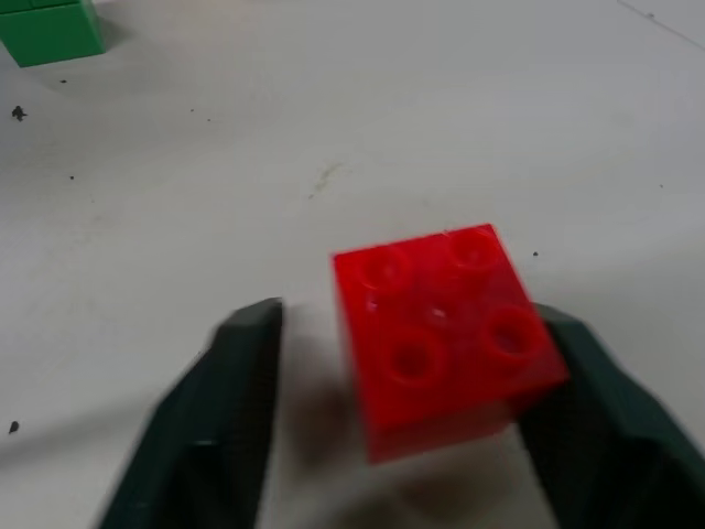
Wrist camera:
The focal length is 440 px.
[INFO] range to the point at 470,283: 2.9 inches.
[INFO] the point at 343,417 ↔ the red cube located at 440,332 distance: 1.2 inches.
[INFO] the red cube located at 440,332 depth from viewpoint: 2.8 inches.
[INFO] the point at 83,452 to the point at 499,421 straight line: 3.1 inches.
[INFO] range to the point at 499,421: 3.2 inches.
